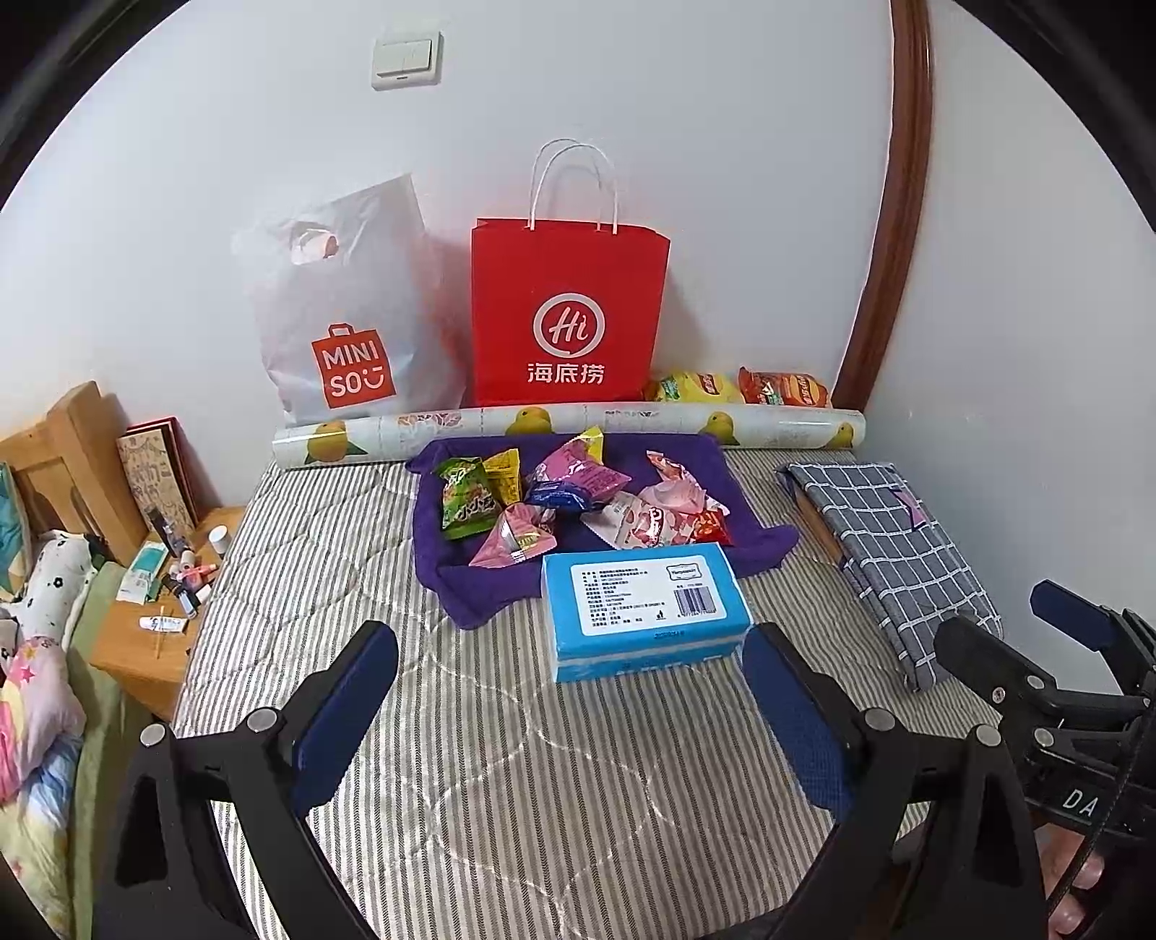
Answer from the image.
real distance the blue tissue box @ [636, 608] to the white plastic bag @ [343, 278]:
0.422m
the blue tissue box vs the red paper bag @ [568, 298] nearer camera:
the blue tissue box
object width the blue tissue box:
0.097m
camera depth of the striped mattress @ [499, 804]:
0.250m
